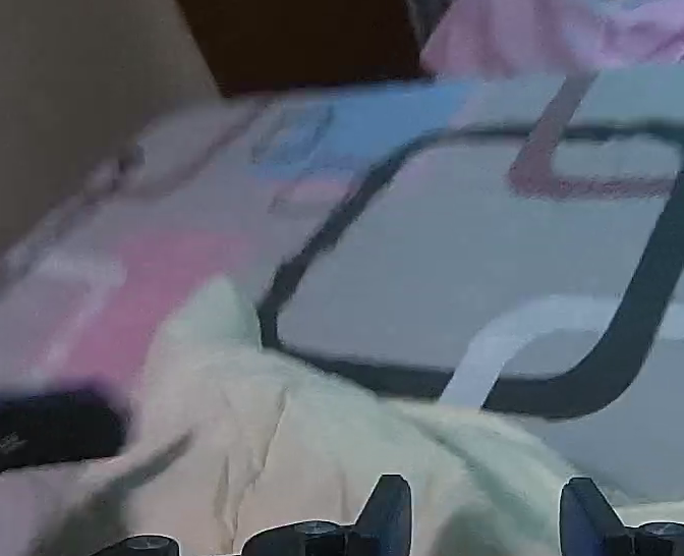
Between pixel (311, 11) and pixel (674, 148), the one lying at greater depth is pixel (311, 11).
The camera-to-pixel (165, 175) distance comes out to 0.59 metres.
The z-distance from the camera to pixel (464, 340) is 0.30 metres.
